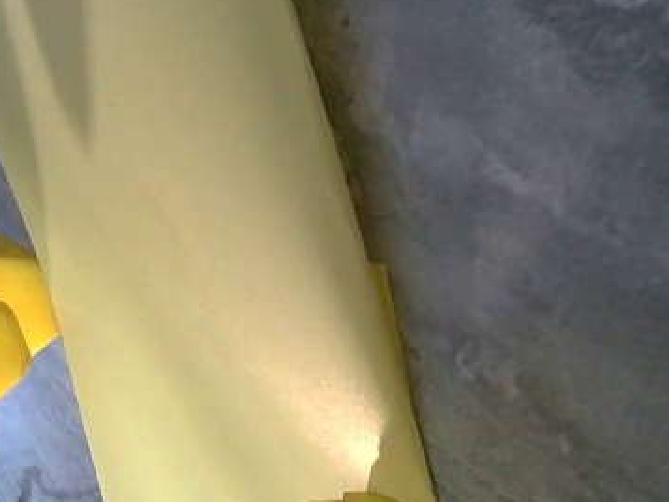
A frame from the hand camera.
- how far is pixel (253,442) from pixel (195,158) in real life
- 4.3cm
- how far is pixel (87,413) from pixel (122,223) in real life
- 6.9cm
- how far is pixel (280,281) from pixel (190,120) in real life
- 2.3cm
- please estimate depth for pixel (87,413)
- 16.7cm
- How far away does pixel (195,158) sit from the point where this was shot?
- 9.3cm
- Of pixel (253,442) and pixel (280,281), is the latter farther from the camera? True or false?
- False
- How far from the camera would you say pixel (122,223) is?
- 11.7cm
